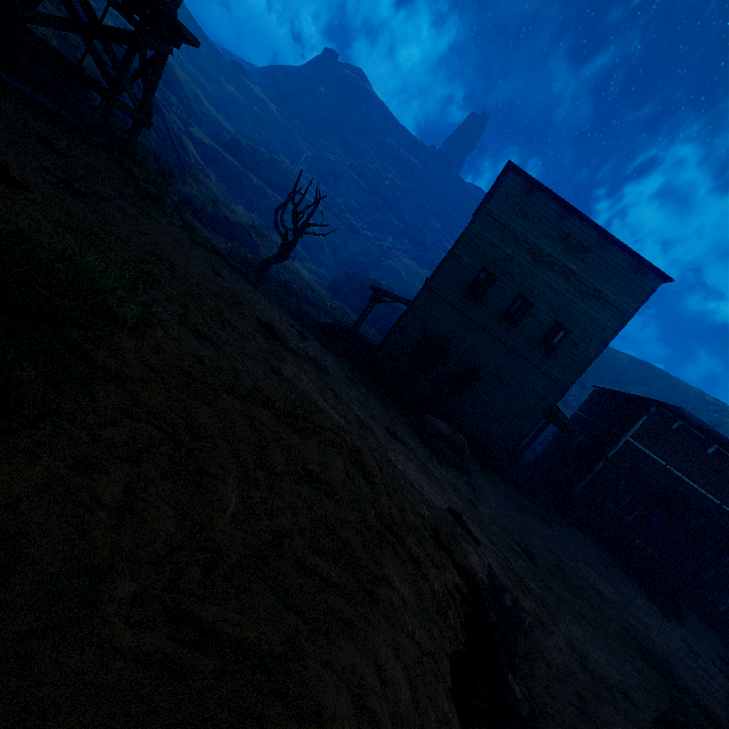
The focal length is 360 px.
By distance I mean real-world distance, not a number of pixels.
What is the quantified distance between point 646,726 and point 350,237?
7727cm

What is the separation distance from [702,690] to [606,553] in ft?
25.3

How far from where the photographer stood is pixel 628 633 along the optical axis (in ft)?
33.4

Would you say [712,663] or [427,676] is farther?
[712,663]

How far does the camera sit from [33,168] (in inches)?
199

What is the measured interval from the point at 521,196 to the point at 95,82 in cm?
1480

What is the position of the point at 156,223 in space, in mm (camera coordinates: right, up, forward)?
(-4932, 3338, 8648)

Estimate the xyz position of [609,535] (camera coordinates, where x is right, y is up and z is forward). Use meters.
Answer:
(12.26, -8.56, 18.20)

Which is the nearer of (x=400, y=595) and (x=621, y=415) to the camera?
(x=400, y=595)

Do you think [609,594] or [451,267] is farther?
[451,267]

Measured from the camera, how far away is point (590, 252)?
1562 centimetres

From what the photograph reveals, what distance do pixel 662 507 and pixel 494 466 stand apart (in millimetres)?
8272

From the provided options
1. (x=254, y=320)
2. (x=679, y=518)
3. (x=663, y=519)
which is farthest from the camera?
(x=663, y=519)

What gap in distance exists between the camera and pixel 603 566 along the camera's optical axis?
47.6 ft

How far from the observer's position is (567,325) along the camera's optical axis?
52.9 ft

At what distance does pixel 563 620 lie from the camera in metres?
8.12

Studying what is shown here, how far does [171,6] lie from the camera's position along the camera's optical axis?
8.84 metres

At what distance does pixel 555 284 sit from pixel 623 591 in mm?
12150

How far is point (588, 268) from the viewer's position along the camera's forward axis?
1570 cm

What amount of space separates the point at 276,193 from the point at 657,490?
60504 mm

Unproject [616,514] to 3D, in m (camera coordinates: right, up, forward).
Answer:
(12.44, -7.38, 17.97)

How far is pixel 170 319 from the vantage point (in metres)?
3.12

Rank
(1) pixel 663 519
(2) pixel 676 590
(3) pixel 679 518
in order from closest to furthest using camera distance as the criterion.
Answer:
1. (2) pixel 676 590
2. (3) pixel 679 518
3. (1) pixel 663 519
